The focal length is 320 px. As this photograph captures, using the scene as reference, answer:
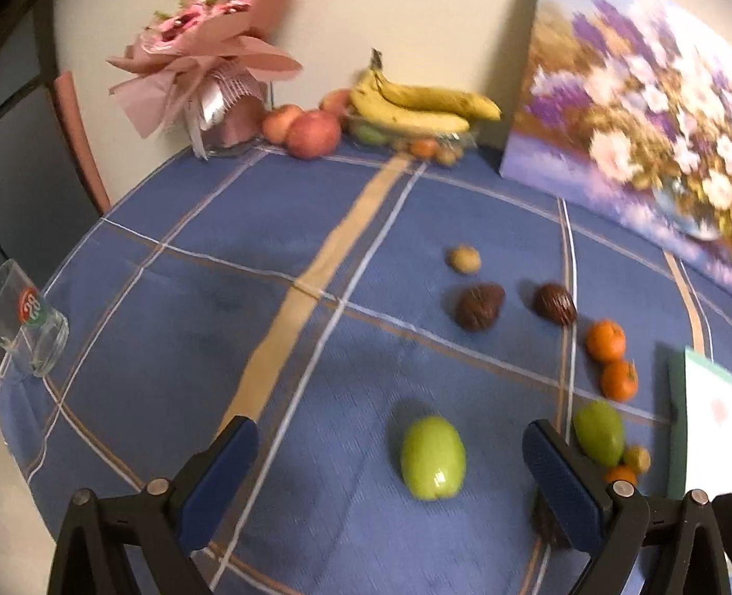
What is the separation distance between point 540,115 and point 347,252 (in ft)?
1.016

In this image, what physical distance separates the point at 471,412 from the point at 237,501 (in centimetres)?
16.8

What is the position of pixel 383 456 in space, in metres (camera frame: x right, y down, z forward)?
(0.010, 0.099, 0.182)

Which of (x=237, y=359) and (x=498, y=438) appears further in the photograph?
(x=237, y=359)

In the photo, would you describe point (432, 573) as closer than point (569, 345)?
Yes

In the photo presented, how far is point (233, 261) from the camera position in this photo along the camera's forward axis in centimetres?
28.5

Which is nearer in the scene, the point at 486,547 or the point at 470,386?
the point at 486,547

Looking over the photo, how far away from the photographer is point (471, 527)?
15.0 cm

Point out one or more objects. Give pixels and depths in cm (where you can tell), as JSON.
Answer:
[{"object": "light green mango", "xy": [433, 457], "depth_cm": 15.2}, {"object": "darker green mango", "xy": [599, 431], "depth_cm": 15.6}, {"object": "pink bouquet", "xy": [212, 75]}, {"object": "fruit dish", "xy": [386, 137], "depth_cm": 40.0}, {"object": "glass mug", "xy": [20, 324]}]

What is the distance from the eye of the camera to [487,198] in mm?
350

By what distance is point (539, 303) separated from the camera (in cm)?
23.9

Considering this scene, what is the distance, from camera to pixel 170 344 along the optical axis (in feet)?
0.756

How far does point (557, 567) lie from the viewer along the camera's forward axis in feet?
0.401

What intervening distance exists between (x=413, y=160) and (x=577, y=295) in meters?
0.274

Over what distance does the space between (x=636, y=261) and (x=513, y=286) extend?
21.7 centimetres

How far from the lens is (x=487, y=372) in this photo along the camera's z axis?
216 mm

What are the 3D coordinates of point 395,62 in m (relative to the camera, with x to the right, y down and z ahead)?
(0.038, -0.365, 0.391)

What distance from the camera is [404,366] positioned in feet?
0.724
